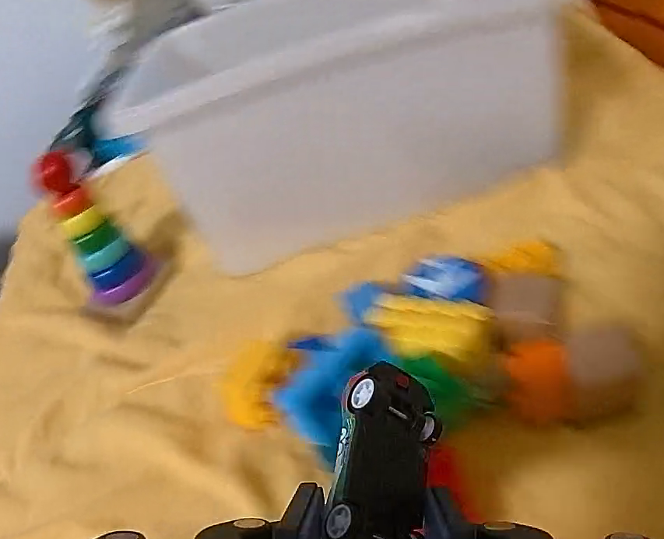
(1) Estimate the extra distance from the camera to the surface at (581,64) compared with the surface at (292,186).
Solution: 0.116m.
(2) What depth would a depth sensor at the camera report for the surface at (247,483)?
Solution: 0.240m.
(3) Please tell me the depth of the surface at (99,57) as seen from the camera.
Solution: 0.648m.
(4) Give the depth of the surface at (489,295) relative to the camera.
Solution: 0.259m.
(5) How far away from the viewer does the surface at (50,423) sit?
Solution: 0.316m.
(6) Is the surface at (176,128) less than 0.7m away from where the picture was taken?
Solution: Yes.
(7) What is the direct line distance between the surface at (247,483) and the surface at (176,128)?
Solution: 0.185m.
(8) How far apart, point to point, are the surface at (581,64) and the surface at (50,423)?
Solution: 0.490m.
